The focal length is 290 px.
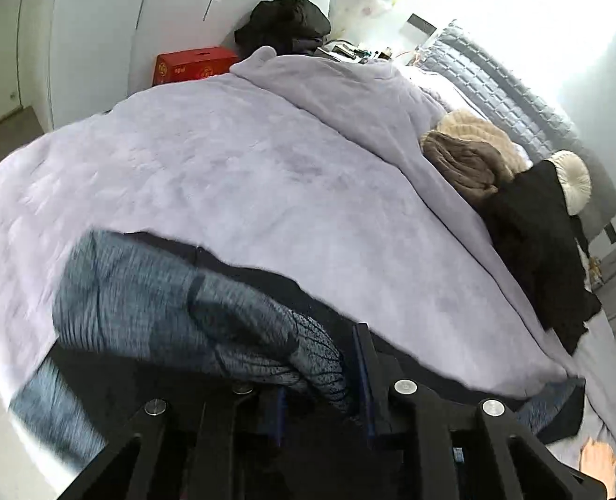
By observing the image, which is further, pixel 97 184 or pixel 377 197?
pixel 377 197

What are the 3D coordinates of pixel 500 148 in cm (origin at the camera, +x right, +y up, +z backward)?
(44.5, 24.1, -53.5)

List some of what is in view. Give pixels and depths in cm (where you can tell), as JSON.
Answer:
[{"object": "lilac blanket", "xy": [229, 163], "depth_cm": 29.9}, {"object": "red box", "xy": [192, 67], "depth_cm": 100.3}, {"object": "bunched ribbed waistband", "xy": [317, 351]}, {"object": "black garment", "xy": [542, 247], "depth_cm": 38.3}, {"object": "round cream cushion", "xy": [573, 179]}]

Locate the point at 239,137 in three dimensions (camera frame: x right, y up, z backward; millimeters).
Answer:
(-85, 137, -329)

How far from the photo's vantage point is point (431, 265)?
354 millimetres

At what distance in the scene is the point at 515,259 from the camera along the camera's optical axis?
1.422 ft

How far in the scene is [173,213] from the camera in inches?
9.34

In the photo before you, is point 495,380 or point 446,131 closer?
point 495,380

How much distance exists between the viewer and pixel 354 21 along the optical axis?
1417 millimetres

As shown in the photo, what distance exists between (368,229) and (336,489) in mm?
272

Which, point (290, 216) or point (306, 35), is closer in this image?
point (290, 216)

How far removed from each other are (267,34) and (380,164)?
1.267 meters

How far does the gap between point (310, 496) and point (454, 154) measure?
0.600m

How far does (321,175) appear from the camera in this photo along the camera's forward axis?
1.154ft

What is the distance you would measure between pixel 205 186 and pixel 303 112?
0.241 metres

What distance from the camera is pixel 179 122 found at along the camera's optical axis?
0.301 meters

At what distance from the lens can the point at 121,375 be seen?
0.449 feet

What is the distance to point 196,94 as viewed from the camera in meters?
0.344
